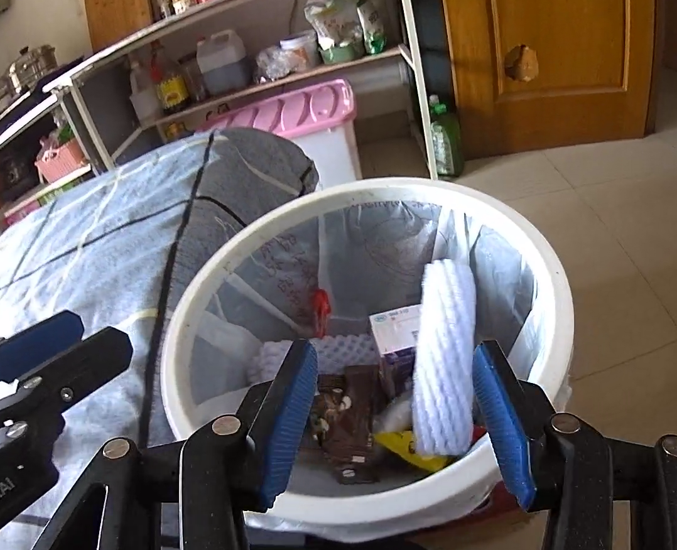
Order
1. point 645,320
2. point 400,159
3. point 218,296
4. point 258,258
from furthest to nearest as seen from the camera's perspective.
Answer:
point 400,159
point 645,320
point 258,258
point 218,296

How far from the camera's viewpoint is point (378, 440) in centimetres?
22.4

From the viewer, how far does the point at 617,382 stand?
0.578m

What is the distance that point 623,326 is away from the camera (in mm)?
652

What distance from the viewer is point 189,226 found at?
1.093 feet

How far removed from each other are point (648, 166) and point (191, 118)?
1.678 meters

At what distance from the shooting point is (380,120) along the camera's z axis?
1397 millimetres

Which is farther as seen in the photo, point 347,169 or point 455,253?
point 347,169

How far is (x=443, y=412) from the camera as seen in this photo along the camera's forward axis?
0.188 metres

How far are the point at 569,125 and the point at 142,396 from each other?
1.399 meters

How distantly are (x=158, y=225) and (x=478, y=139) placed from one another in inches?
43.64

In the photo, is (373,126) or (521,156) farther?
(373,126)

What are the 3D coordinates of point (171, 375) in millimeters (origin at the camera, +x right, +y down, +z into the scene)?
(-100, 59, 209)

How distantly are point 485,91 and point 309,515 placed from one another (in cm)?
122.8

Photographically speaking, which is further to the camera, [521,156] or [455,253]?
[521,156]

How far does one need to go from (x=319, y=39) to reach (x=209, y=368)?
3.944 feet

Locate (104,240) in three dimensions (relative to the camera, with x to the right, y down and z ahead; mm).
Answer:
(-259, -33, 368)

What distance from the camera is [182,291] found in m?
0.279

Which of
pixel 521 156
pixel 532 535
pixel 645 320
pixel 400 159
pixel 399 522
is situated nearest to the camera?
pixel 399 522

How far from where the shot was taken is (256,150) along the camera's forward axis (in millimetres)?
519

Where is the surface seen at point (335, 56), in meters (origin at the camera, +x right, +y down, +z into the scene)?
(-0.028, -0.703, 1.112)

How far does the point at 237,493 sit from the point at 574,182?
124.9cm

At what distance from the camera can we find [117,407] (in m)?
0.201
